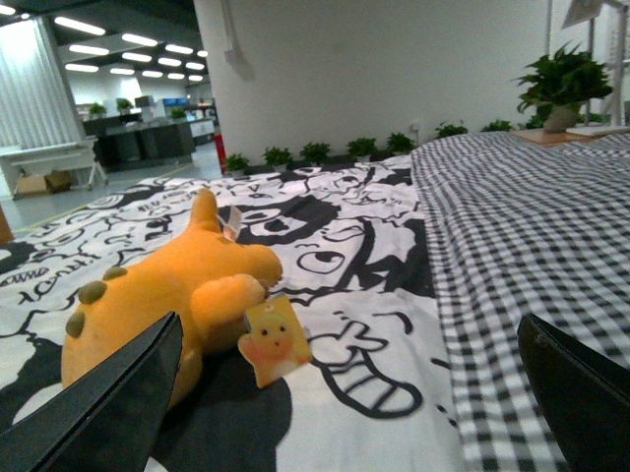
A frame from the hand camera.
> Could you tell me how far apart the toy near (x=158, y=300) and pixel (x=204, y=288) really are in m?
0.04
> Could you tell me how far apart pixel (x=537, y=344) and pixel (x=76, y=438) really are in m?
0.10
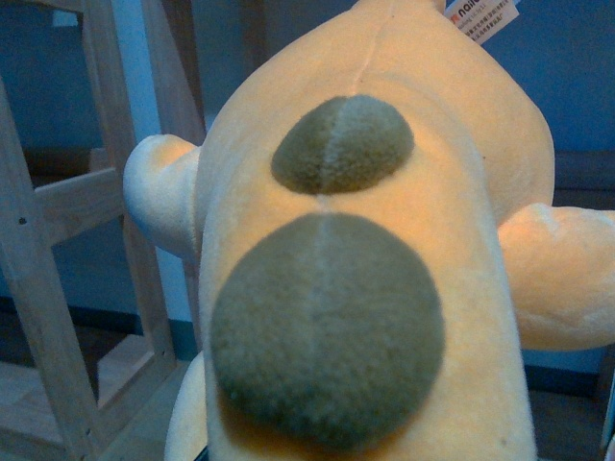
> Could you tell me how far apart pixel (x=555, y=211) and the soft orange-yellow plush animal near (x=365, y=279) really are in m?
0.07
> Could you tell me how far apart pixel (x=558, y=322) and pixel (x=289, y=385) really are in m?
0.08
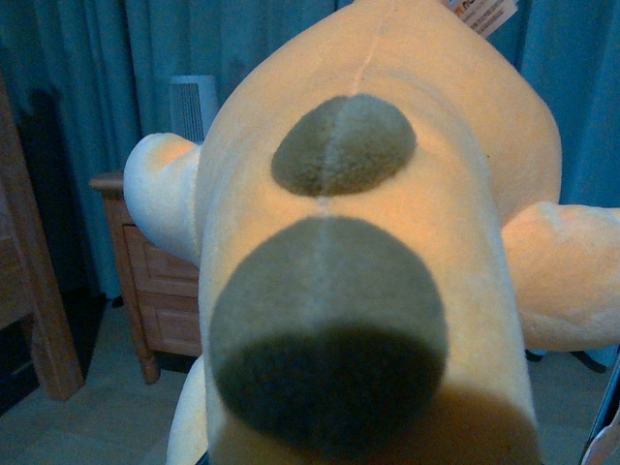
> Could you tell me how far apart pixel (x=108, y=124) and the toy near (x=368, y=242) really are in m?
1.19
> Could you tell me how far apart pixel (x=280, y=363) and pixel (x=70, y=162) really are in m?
1.31
